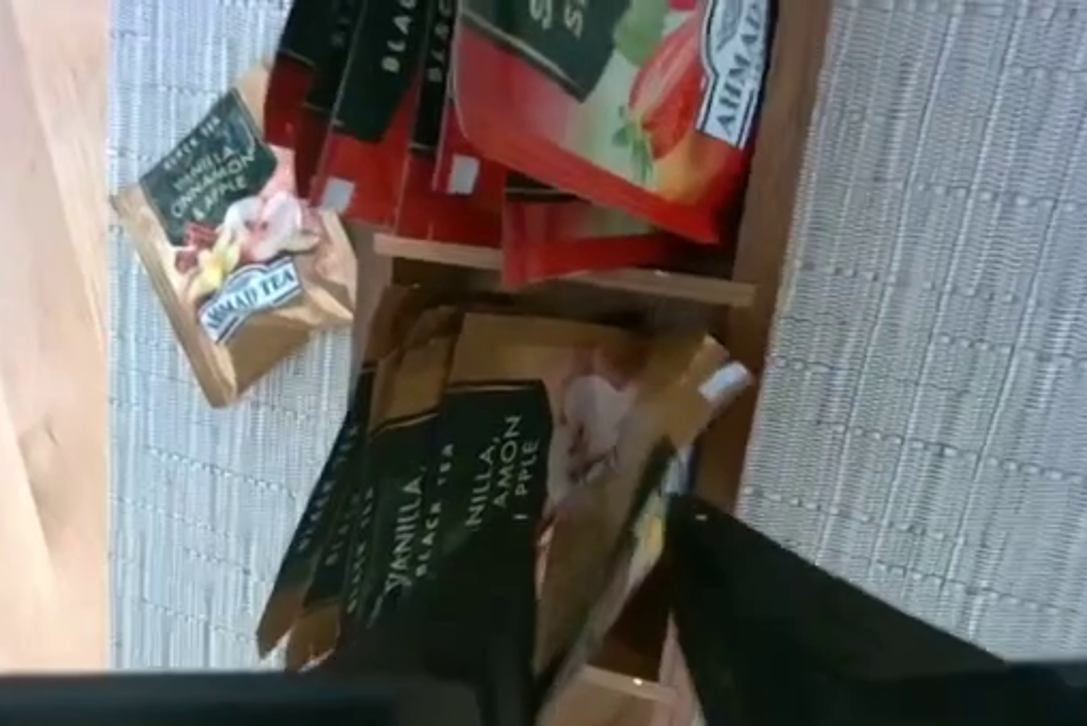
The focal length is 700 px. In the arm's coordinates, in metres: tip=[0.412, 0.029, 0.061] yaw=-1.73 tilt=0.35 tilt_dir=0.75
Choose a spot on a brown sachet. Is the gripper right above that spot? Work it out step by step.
Brown sachet: pixel (587, 463)
Going straight down, the gripper lands at: (645, 433)
Offset right in the image ≈ 0.001 m
Offset up in the image ≈ 0.009 m (measured parallel to the ground, though from here the point appears below the landing spot)
Image right, in the arm's axes = (cos(yaw), sin(yaw)) = (cos(-1.73), sin(-1.73)) = (-0.159, -0.987)
Image up, in the arm's axes = (-sin(yaw), cos(yaw)) = (0.987, -0.159)
Move = offset right × image right + offset up × image up = 0.001 × (-0.159, -0.987) + 0.009 × (0.987, -0.159) = (0.009, -0.002) m
Goal = tip + move = (0.412, 0.029) + (0.009, -0.002) = (0.421, 0.027) m
Distance to move = √(0.009² + (-0.002)²) = 0.009 m
Lined up (within 0.02 m)? 0.009 < 0.02, so yes
